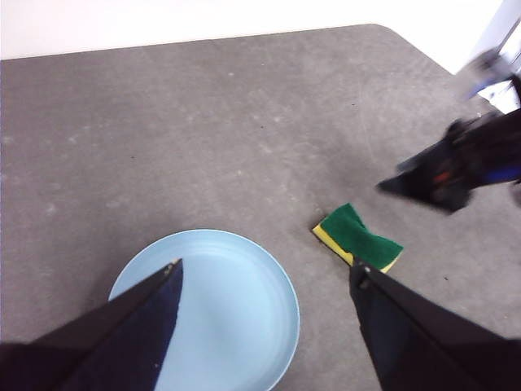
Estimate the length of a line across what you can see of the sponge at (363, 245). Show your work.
Actual size ~ 10.6 cm
Endpoints: (327, 216), (390, 267)
Size in the image = sqrt((390 - 327)**2 + (267 - 216)**2) = 81 px
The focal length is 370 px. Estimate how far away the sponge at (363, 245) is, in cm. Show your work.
Distance from the camera = focal length * actual size / size in the image = 370 * 10.6 / 81 = 48.4 cm
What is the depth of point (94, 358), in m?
0.076
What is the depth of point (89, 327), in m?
0.085
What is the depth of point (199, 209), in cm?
50.8
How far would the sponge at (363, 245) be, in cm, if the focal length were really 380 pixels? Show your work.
Distance from the camera = focal length * actual size / size in the image = 380 * 10.6 / 81 = 49.7 cm
